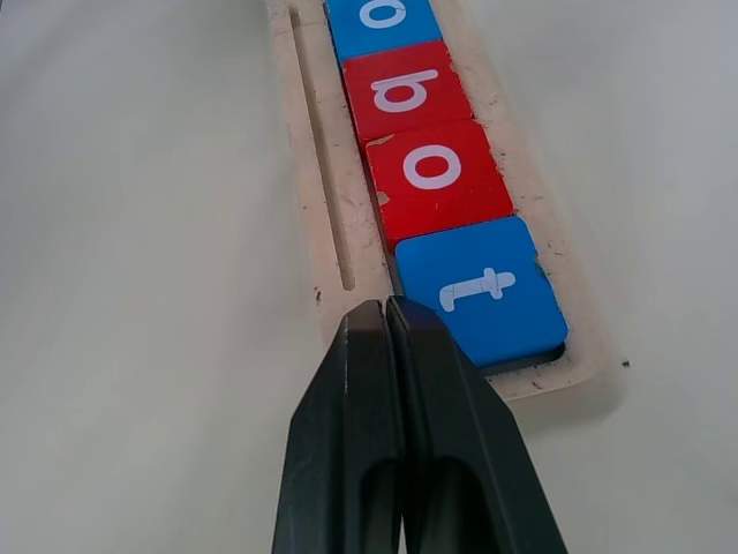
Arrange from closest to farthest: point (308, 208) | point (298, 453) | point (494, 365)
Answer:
1. point (298, 453)
2. point (494, 365)
3. point (308, 208)

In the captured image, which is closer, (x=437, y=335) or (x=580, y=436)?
(x=437, y=335)

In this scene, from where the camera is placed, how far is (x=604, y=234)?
12.5 cm

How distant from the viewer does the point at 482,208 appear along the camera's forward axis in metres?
0.111

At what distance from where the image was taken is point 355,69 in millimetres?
138

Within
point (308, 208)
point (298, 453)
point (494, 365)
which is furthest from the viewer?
point (308, 208)

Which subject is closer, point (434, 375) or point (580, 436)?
point (434, 375)

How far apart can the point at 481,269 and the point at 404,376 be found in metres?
0.044

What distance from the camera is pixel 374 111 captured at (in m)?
0.129

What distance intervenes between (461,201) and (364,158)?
0.031 metres

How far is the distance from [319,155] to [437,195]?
0.038 m

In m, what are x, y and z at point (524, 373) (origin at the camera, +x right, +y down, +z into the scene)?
(0.036, 0.021, 0.100)

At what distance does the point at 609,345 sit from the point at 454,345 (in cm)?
5.9

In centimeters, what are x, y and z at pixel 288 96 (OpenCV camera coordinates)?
(-2.4, -5.7, 14.4)

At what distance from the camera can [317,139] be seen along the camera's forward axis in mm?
134

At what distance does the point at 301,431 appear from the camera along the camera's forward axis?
6.2 centimetres

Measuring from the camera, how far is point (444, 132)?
0.123 m

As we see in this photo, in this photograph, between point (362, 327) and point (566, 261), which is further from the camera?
point (566, 261)

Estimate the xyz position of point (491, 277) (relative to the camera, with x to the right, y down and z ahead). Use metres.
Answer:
(0.029, 0.000, 0.103)

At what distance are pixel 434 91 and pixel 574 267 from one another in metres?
0.063

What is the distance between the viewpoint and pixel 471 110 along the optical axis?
12.7 centimetres

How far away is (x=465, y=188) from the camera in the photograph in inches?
4.48
